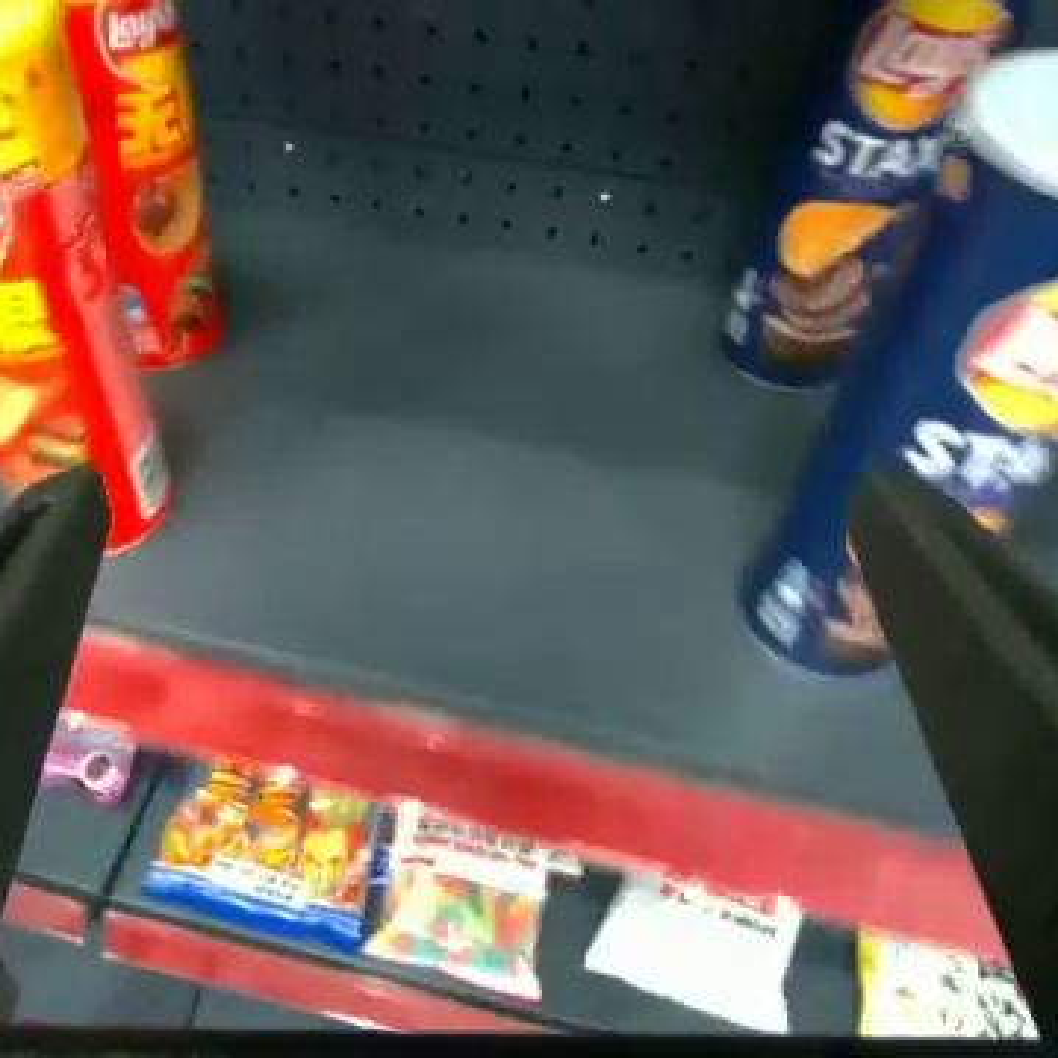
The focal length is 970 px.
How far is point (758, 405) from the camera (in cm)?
46.2
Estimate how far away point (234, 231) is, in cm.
52.9
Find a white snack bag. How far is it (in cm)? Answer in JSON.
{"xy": [691, 944], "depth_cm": 69.6}
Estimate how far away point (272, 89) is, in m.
0.505
